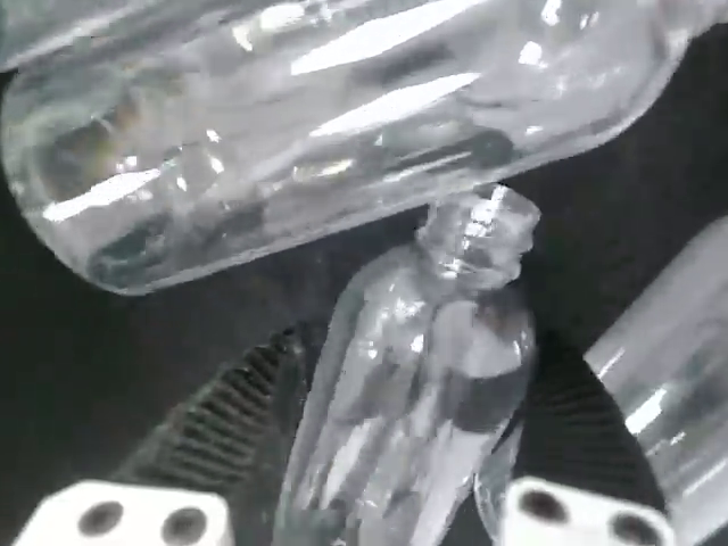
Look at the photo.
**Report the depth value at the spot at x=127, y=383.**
Looks like 145 mm.

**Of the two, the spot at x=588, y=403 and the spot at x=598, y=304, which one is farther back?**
That's the spot at x=598, y=304.

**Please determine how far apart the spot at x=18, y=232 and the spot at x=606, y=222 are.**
137 mm or so.

